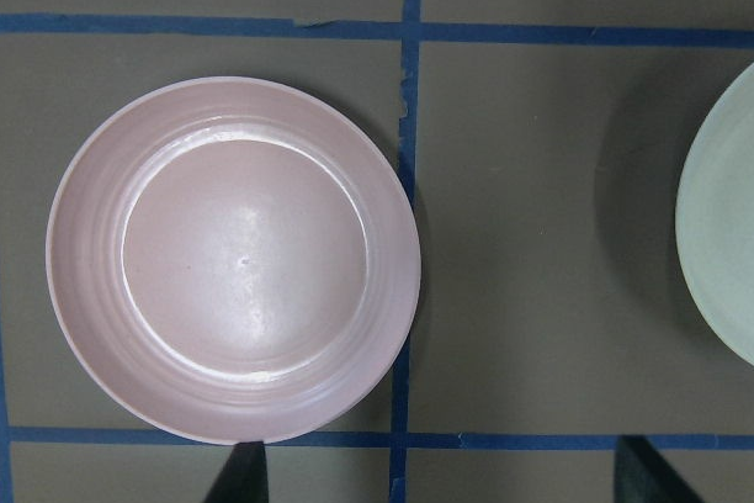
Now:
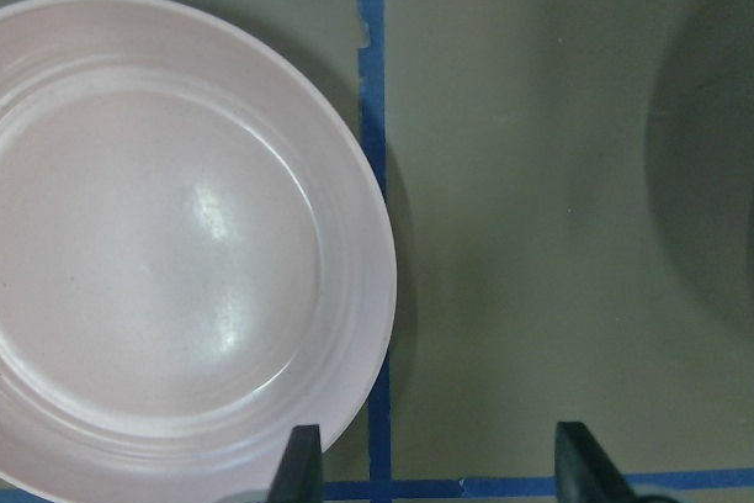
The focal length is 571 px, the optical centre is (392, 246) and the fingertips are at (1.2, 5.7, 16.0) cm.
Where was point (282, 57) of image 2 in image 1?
[351, 122]
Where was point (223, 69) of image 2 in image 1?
[309, 128]
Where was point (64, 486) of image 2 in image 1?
[172, 420]
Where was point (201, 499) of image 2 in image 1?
[270, 433]
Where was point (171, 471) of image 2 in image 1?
[249, 412]
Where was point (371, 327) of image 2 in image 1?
[399, 311]
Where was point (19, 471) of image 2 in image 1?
[141, 407]
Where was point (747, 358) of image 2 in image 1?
[669, 347]
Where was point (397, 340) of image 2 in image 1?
[417, 323]
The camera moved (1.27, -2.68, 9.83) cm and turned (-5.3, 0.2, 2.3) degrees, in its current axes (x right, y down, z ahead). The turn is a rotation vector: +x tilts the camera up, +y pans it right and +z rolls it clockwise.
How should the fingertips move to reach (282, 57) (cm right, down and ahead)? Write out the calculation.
In image 1: (351, 122)
Lens distortion: small
Without the rotation = (351, 122) rotated by (5.3, -0.2, -2.3) degrees = (342, 67)
Shift in x = 342 - 282 = 60 px
Pixels from centre = 342 - 392 = -50 px
Depth = (focal length * move right - pixels from centre * move ahead) / shift = (571 * 1.27 - (-50) * 9.83) / 60 = (725.17 - (-491.5)) / 60 = 1216.67 / 60 = 20.3 cm
Right of the camera = (x - centre x) * depth / focal length = (282 - 392) * 20.3 / 571 = -3.9 cm
Down from the camera = (y - centre y) * depth / focal length = (57 - 246) * 20.3 / 571 = -6.7 cm
Offset = (right, down, depth) - fingertips = (-3.9, -6.7, 20.3) - (1.2, 5.7, 16.0) = (-5.1, -12.4, 4.3) cm
If I closed now, would that point be between the fingertips? no
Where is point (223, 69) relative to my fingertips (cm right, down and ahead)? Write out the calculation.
In image 1: (309, 128)
Lens distortion: small
Without the rotation = (309, 128) rotated by (5.3, -0.2, -2.3) degrees = (299, 75)
Shift in x = 299 - 223 = 76 px
Pixels from centre = 299 - 392 = -93 px
Depth = (focal length * move right - pixels from centre * move ahead) / shift = (571 * 1.27 - (-93) * 9.83) / 76 = (725.17 - (-914.19)) / 76 = 1639.36 / 76 = 21.6 cm
Right of the camera = (x - centre x) * depth / focal length = (223 - 392) * 21.6 / 571 = -6.4 cm
Down from the camera = (y - centre y) * depth / focal length = (69 - 246) * 21.6 / 571 = -6.7 cm
Offset = (right, down, depth) - fingertips = (-6.4, -6.7, 21.6) - (1.2, 5.7, 16.0) = (-7.6, -12.4, 5.6) cm
If I closed now, would that point be between the fingertips? no
